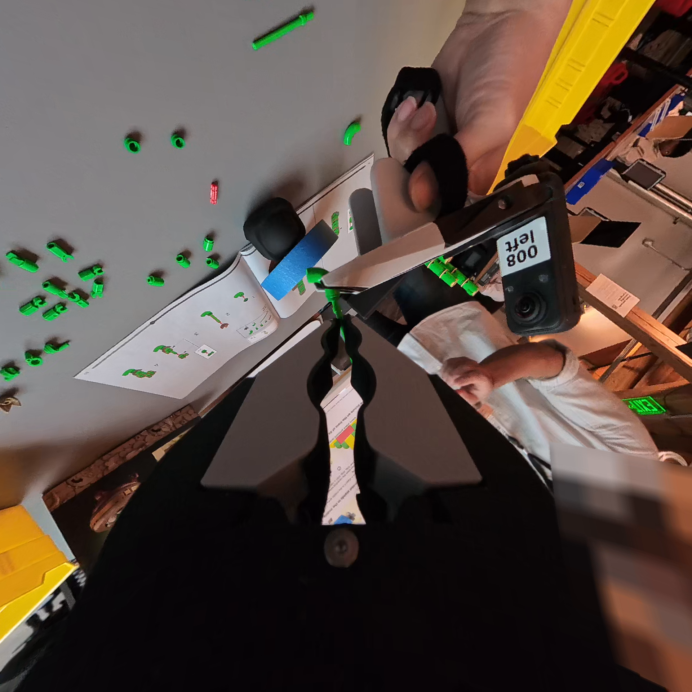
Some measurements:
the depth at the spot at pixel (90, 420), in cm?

Roughly 33.0 centimeters.

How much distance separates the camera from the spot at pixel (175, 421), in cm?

44.3 centimeters, roughly.

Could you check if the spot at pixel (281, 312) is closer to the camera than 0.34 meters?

no

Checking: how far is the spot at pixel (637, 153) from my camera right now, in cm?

It's 283.5 centimeters away.

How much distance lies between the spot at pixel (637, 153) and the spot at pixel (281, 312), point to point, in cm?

Close to 420.6 centimeters.

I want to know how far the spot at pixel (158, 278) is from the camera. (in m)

0.252 meters.

